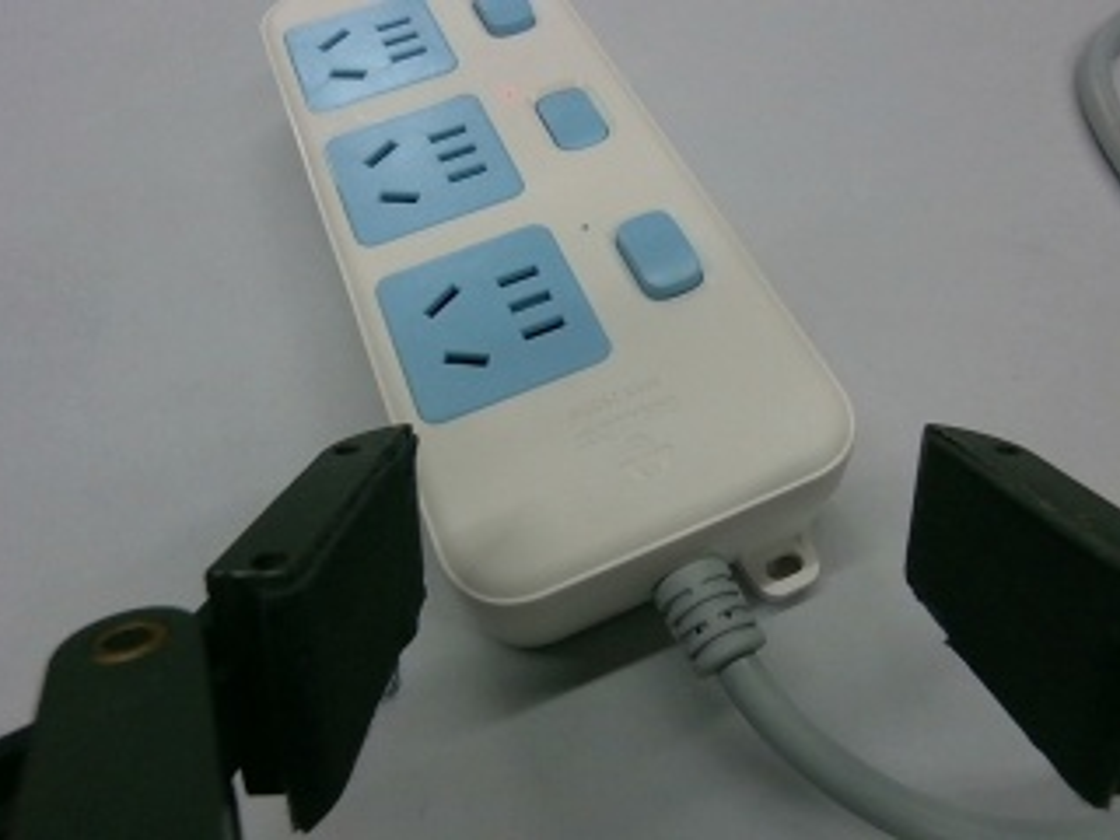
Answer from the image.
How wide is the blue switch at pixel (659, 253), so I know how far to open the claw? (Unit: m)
0.01m
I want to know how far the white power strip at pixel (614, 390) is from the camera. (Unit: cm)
13cm
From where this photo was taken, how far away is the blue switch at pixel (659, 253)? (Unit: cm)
14cm
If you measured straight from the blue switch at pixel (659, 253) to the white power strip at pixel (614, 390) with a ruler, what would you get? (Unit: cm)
3cm
